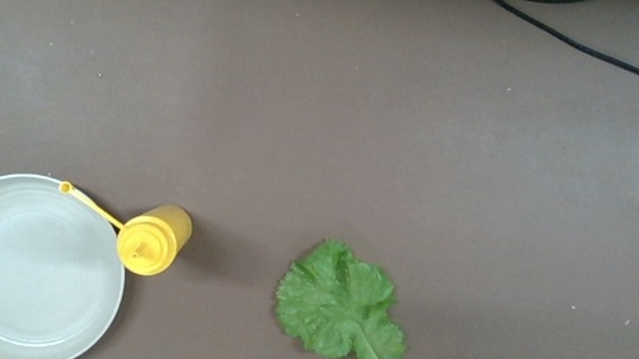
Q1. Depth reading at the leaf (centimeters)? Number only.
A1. 56.5

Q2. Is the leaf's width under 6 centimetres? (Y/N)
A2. N

